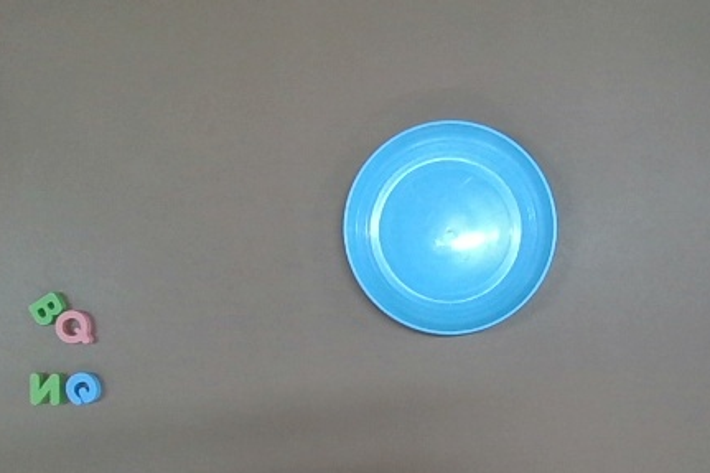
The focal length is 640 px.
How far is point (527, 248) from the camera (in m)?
0.598
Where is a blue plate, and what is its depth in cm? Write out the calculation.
Location: (452, 210)
Endpoints: (375, 302), (525, 152)
Apparent span = √((525 - 375)² + (302 - 152)²) = 212 px
Actual span ≈ 19.7 cm
Depth = focal length · actual span / apparent span = 640 · 19.7 / 212 = 59.5 cm
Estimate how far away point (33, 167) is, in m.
0.627
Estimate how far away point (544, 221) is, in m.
0.592
